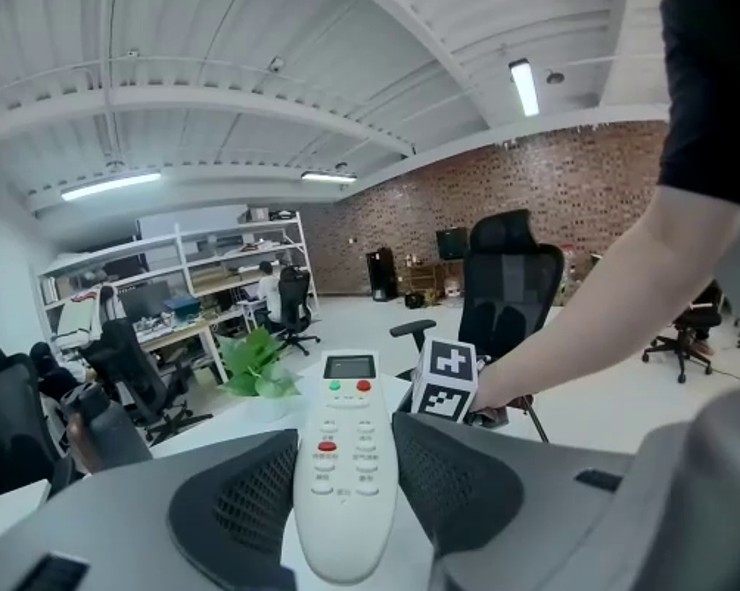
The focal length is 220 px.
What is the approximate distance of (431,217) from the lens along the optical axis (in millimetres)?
4021

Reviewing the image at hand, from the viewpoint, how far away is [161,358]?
86.31 inches

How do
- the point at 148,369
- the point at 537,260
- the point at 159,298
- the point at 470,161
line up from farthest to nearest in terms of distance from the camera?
the point at 470,161 → the point at 159,298 → the point at 148,369 → the point at 537,260

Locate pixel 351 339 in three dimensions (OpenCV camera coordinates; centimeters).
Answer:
(-23.7, 58.2, 287.4)

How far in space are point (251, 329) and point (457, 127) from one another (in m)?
4.542

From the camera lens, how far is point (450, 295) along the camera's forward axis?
12.584ft

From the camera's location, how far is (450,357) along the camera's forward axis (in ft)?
0.881

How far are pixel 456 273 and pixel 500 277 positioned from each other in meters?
3.172

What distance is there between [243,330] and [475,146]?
4.984m

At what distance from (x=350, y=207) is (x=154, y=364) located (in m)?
4.890

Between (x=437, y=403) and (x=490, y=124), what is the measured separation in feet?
13.497

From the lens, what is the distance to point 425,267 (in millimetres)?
4227

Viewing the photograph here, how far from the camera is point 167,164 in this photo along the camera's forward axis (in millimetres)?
2049

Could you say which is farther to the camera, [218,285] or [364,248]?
[364,248]

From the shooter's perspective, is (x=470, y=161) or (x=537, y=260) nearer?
(x=537, y=260)

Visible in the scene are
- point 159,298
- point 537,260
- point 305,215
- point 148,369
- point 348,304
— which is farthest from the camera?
point 305,215

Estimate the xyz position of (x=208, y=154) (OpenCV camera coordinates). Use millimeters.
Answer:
(-2122, -1982, 2292)

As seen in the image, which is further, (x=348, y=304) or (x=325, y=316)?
(x=348, y=304)

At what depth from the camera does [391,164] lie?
14.179 feet

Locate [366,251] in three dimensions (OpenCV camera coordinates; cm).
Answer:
(-7.6, -102.4, 510.0)

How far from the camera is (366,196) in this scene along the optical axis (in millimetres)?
4761

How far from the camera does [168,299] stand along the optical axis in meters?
1.856

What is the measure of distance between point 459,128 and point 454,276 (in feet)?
8.289
